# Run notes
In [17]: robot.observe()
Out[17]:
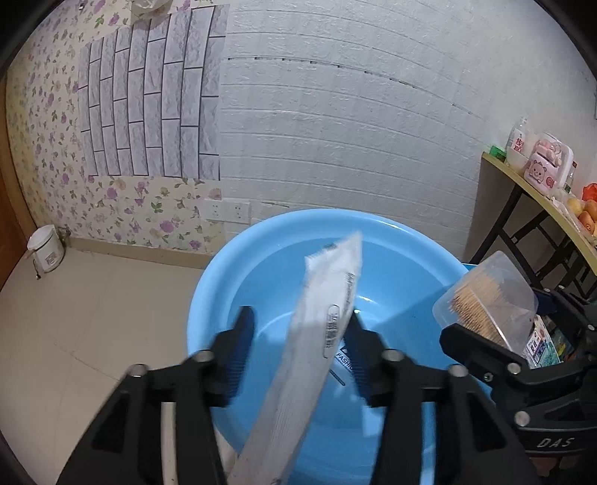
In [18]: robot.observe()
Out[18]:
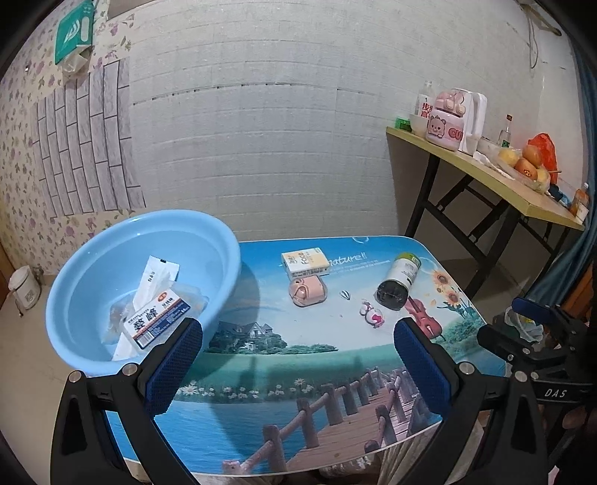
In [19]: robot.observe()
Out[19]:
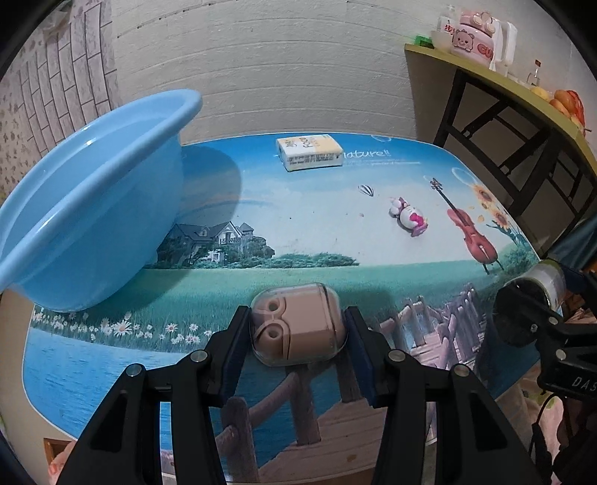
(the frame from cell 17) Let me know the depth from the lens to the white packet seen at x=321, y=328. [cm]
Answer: 9.9 cm
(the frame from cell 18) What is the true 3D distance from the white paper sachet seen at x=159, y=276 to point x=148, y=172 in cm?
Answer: 59.4 cm
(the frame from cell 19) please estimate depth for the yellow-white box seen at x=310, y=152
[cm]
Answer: 21.7 cm
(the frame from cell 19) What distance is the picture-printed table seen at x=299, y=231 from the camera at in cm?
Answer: 17.5 cm
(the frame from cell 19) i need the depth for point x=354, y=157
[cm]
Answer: 25.7 cm
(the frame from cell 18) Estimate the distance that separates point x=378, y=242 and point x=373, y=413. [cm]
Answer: 32.9 cm
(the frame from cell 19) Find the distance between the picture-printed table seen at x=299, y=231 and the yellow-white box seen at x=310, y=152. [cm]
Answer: 9.7 cm
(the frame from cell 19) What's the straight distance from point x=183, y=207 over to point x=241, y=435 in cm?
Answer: 18.8 cm
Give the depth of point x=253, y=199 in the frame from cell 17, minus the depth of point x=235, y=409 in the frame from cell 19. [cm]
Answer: 66.5 cm
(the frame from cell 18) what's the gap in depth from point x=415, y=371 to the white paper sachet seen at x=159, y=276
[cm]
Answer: 21.2 cm
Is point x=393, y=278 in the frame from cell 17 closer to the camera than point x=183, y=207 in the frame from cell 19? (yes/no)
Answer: no
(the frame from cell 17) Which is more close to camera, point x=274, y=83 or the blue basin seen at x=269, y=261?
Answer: the blue basin seen at x=269, y=261
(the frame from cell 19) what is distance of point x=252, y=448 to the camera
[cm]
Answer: 8.3 cm
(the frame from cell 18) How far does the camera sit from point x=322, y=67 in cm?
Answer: 54.2 cm
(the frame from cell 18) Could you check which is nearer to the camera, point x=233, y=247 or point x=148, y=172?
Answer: point x=233, y=247
